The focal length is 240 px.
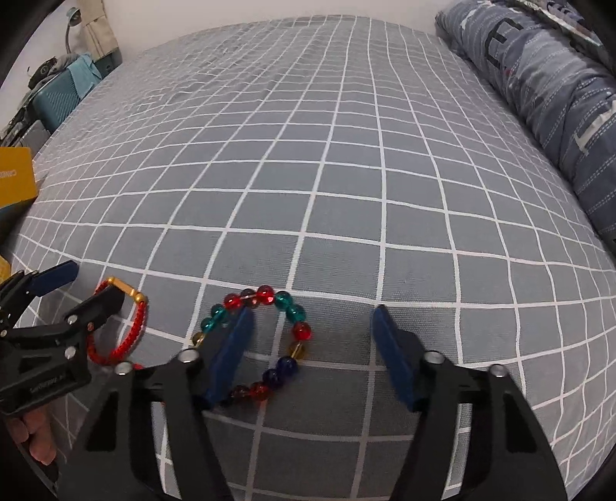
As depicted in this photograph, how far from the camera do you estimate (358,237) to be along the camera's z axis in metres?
0.143

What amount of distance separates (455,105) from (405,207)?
297 millimetres

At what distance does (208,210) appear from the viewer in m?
0.156

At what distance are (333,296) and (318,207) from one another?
2.47 inches

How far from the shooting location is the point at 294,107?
0.251 metres

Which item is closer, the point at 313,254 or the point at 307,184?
the point at 313,254

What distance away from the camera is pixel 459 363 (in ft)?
0.325

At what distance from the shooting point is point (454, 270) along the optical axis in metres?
0.129

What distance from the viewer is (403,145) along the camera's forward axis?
0.203 meters

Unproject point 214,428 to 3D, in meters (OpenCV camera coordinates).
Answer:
(-0.049, 0.087, 0.085)

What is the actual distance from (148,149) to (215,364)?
10.80 inches

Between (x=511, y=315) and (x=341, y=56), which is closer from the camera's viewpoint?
(x=511, y=315)

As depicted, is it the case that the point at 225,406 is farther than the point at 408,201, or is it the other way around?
the point at 408,201

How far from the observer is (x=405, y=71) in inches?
13.85

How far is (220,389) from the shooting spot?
0.209 ft

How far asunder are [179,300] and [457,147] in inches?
11.40

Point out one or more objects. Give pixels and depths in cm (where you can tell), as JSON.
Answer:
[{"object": "teal case", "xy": [57, 100]}, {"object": "grey sheet", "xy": [346, 185], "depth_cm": 16.9}, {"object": "yellow box", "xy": [15, 173]}]

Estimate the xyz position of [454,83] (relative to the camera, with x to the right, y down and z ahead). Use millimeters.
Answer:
(298, -357, 344)
